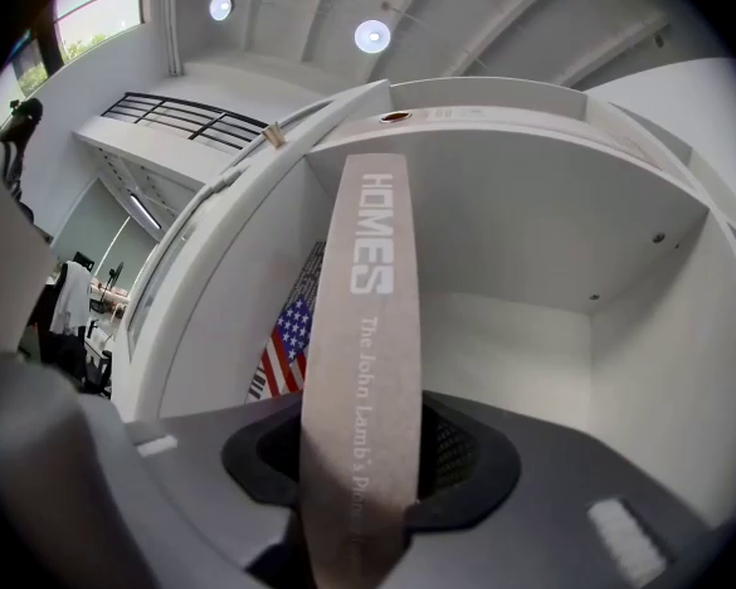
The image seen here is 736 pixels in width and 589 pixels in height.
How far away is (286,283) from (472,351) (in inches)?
10.27

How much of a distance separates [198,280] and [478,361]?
0.32 m

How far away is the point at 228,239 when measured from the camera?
0.11 metres

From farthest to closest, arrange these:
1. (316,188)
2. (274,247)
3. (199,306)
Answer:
(316,188)
(274,247)
(199,306)

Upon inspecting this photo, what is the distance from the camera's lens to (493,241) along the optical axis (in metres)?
0.18

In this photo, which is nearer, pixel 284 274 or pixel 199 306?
pixel 199 306

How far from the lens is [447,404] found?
65 millimetres

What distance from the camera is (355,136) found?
0.14 m

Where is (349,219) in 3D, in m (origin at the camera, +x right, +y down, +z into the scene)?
(-0.009, -0.036, 0.087)

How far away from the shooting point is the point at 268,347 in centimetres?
15.4

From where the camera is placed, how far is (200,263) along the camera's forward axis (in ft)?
0.33

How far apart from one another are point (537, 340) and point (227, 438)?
344 millimetres

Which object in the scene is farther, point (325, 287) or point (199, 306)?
point (199, 306)

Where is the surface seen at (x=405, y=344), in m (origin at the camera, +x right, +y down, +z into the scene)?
(0.013, 0.018, 0.065)

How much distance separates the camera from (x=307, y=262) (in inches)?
7.33

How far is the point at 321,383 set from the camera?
61 mm

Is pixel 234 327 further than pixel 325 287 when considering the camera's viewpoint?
Yes

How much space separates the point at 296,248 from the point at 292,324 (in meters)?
0.07

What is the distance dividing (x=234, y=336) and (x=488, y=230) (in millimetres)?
247

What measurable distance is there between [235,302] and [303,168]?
13.7 centimetres

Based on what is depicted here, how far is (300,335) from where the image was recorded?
5.92 inches

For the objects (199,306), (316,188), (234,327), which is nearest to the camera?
(199,306)

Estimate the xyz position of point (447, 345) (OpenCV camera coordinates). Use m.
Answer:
(0.119, 0.076, 0.267)
